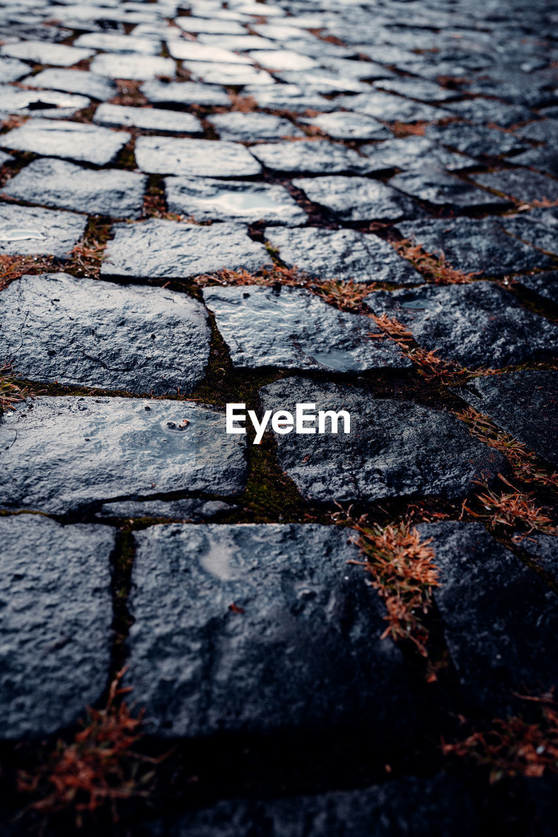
Question: would the gray paving stone located at (259, 639) be more than 3 inches across
Yes or no?
Answer: Yes.

Question: I'd like the distance from the camera to the gray paving stone located at (259, 639).
Answer: The depth is 13.2 inches.

